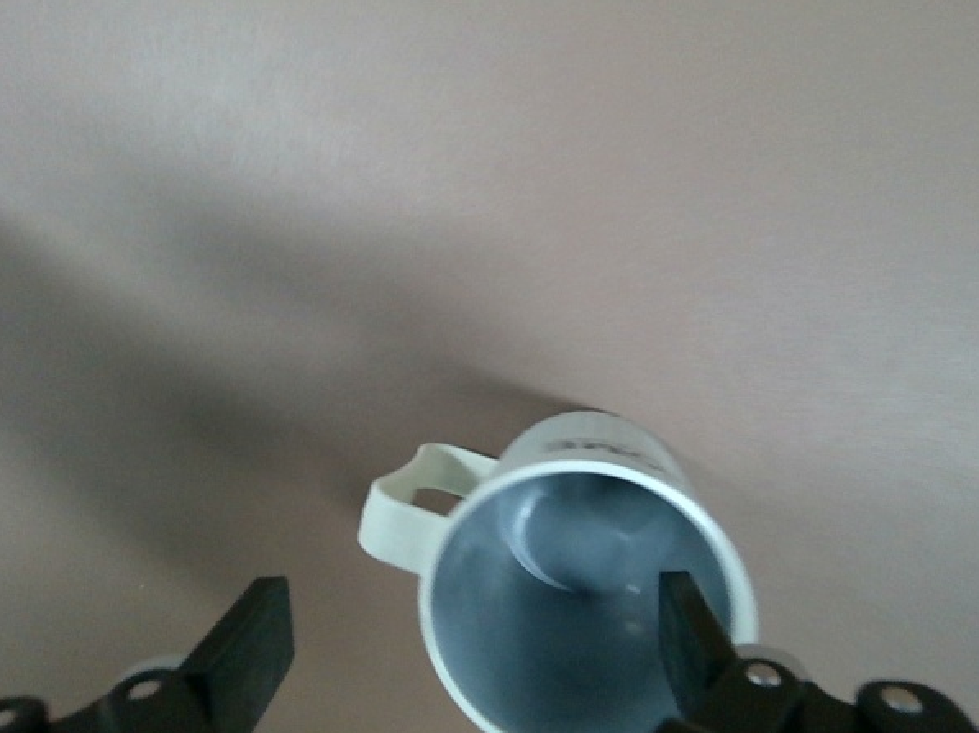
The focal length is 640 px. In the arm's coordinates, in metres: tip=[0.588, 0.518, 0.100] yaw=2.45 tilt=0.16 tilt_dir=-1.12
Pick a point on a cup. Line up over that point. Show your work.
Cup: pixel (581, 589)
Where the gripper would land: (519, 498)
Gap right in the image ≈ 0.023 m
Gap up in the image ≈ -0.036 m
Image right, in the arm's axes = (cos(yaw), sin(yaw)) = (cos(2.45), sin(2.45)) = (-0.770, 0.638)
Image up, in the arm's axes = (-sin(yaw), cos(yaw)) = (-0.638, -0.770)
Move = gap right · image right + gap up · image up = 0.023 · (-0.770, 0.638) + (-0.036) · (-0.638, -0.770) = (0.005, 0.042) m
New position = tip + move = (0.588, 0.518) + (0.005, 0.042) = (0.593, 0.560) m
Distance to move = √(0.005² + 0.042²) = 0.042 m
Lined up to begin with (within 0.02 m)? 0.042 ≥ 0.02, so no
